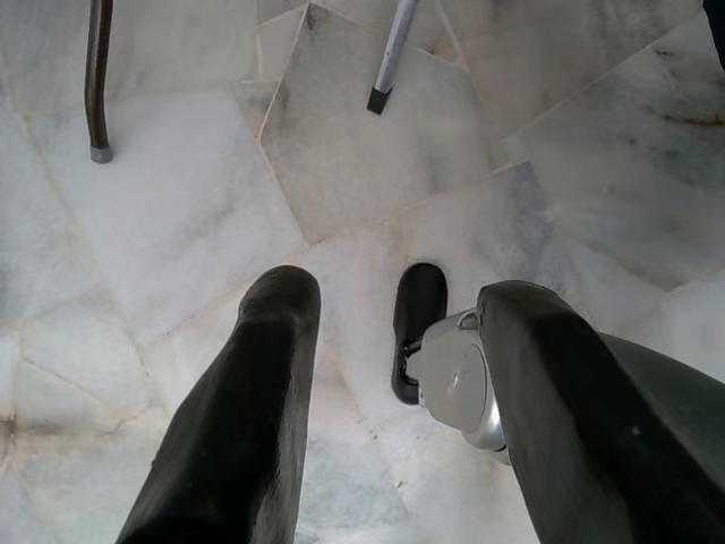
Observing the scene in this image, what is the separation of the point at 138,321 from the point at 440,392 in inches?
18.96

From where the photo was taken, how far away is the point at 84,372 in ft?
2.16

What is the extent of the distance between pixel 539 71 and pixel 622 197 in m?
0.21

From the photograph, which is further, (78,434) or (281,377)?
(78,434)

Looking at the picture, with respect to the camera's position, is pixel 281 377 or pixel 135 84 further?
pixel 135 84

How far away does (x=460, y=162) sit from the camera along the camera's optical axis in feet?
2.11

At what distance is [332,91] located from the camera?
2.108 feet

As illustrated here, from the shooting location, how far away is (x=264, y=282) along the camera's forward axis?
9.2 cm

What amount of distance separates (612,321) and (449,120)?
36.5 centimetres

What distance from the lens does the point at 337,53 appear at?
641 mm

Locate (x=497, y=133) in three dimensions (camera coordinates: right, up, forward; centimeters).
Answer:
(18.5, 19.5, 64.3)

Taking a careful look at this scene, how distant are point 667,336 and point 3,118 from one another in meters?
0.99

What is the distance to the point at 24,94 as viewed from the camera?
0.65 m

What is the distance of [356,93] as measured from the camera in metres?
0.64

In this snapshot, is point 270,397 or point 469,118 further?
point 469,118

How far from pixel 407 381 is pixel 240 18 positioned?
55.5cm

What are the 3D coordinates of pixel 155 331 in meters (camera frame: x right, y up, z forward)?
(-0.300, -0.084, 0.655)

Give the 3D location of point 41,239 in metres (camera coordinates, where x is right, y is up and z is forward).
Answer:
(-0.465, 0.047, 0.656)

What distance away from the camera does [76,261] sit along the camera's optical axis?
2.150ft

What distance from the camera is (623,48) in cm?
64.4

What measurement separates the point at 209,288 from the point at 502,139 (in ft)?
1.52
